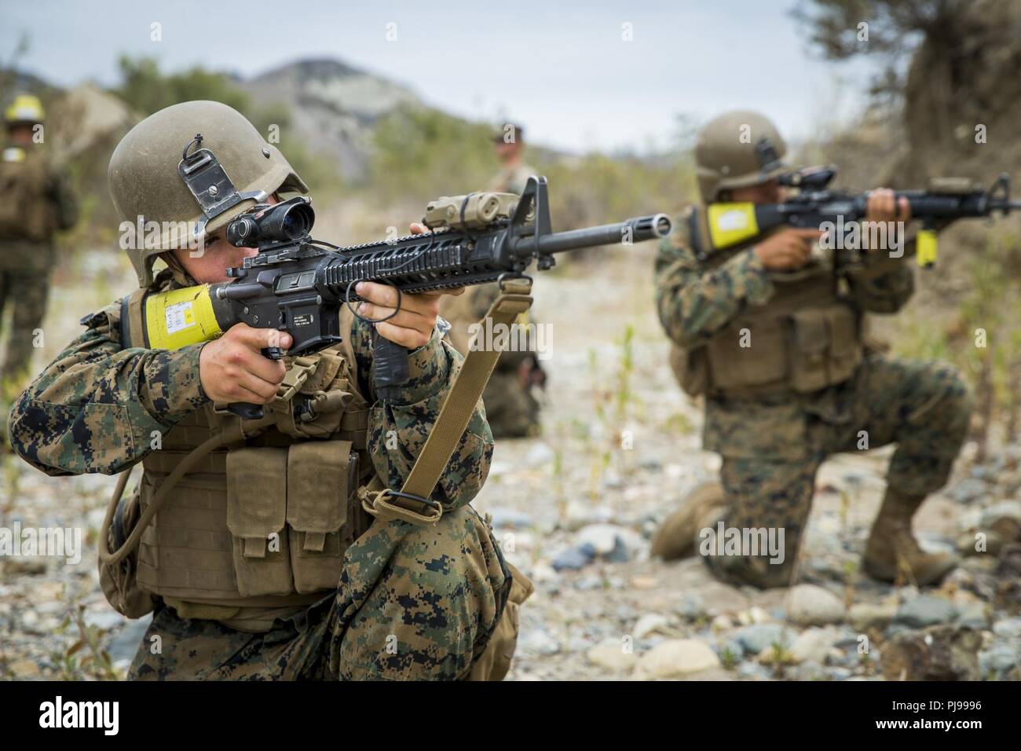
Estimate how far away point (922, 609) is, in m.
3.742
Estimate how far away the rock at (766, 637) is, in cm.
371.7
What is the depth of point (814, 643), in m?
3.559
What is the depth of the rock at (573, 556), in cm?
460.9
